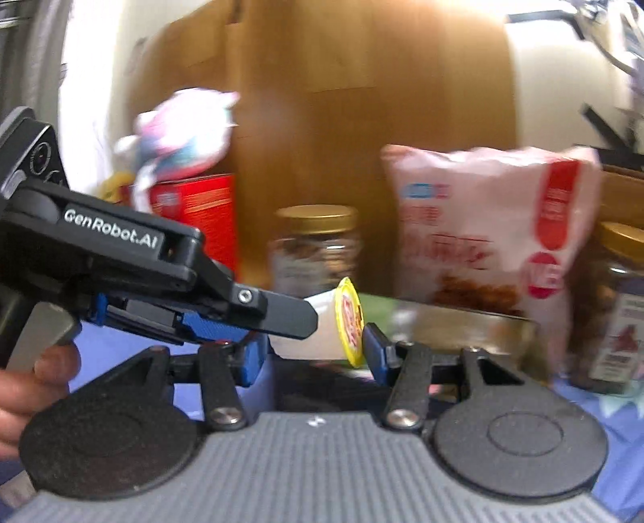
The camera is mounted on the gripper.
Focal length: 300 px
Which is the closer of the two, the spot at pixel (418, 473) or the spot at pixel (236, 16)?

spot at pixel (418, 473)

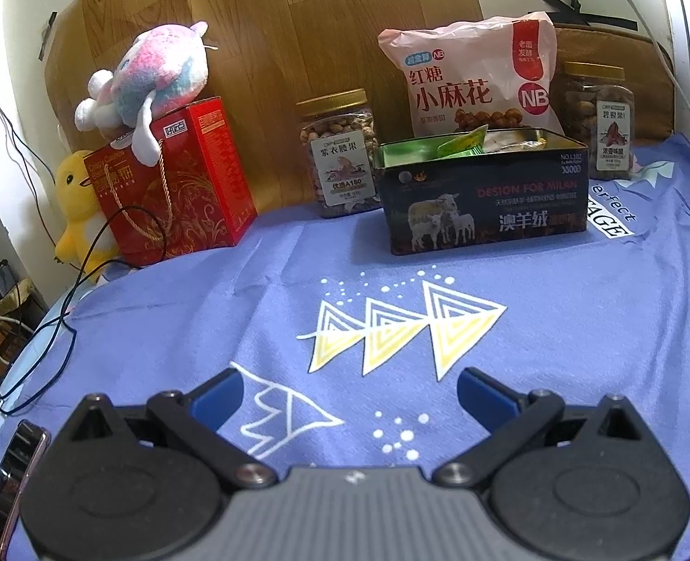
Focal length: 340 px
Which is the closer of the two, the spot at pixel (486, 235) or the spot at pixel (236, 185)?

spot at pixel (486, 235)

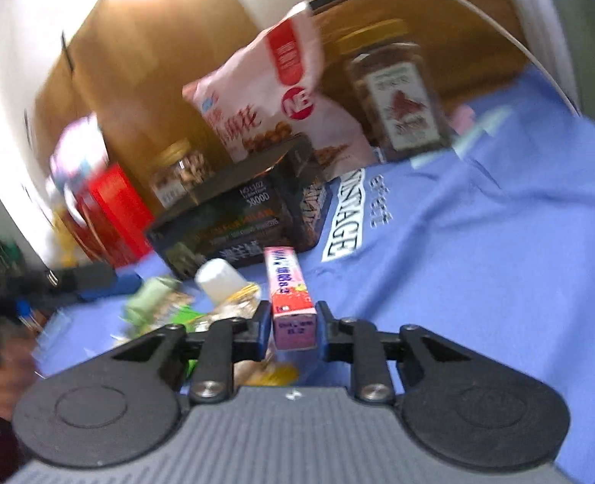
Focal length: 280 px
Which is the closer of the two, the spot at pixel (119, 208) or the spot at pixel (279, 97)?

spot at pixel (279, 97)

